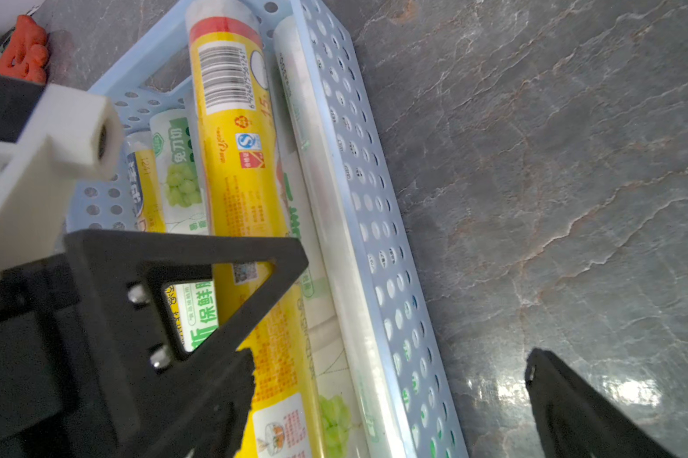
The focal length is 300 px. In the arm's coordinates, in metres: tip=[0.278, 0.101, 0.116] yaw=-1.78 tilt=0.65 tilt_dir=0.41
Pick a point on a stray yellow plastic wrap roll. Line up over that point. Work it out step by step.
Stray yellow plastic wrap roll: pixel (281, 441)
Spot straight below the gripper: (452, 297)
Gap right in the image ≈ -0.053 m
Gap up in the image ≈ -0.042 m
Image right, in the arm's axes = (cos(yaw), sin(yaw)) = (cos(-1.78), sin(-1.78)) = (-0.208, -0.978)
Image up, in the arm's axes = (-sin(yaw), cos(yaw)) = (0.978, -0.208)
Move = gap right · image right + gap up · image up = -0.053 · (-0.208, -0.978) + (-0.042) · (0.978, -0.208) = (-0.030, 0.061) m
Target = tip + move = (0.278, 0.101) + (-0.030, 0.061) = (0.248, 0.162) m
Distance to move = √((-0.030)² + 0.061²) = 0.068 m
Lined up before the move (within 0.02 m)? 0.068 ≥ 0.02, so no
